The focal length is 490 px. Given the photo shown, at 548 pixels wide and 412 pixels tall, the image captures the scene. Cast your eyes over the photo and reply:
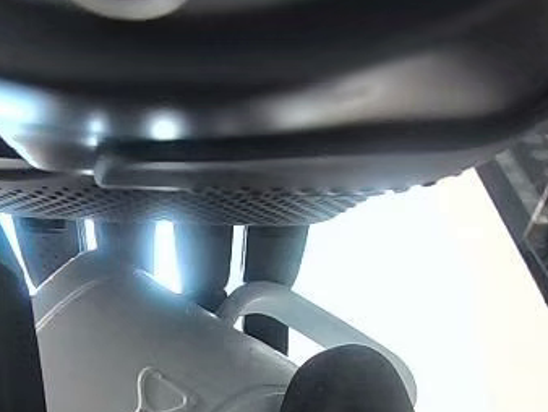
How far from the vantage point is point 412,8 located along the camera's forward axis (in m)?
0.05

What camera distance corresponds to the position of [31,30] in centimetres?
4.5

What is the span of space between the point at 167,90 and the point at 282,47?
0.01 meters

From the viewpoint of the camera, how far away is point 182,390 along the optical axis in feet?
0.28

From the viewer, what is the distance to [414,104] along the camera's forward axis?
61 millimetres

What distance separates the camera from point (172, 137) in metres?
0.06

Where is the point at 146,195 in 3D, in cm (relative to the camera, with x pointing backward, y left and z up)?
(-8.1, 2.1, 0.2)

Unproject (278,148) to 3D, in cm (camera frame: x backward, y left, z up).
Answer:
(-6.2, 0.0, 0.7)

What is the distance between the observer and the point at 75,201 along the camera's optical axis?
0.278 ft

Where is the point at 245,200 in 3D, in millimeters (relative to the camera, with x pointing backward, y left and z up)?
(-88, 5, 1)

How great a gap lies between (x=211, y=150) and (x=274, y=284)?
0.08 m

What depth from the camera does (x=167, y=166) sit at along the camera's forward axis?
0.202 ft

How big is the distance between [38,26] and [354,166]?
0.04 meters

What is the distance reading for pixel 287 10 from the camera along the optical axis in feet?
0.16

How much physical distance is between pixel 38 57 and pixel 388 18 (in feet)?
0.11

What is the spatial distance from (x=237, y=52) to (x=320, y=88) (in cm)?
1.0

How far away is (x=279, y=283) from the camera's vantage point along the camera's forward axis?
0.14 meters

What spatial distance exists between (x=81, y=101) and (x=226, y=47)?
16 mm

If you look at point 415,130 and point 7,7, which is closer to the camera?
point 7,7
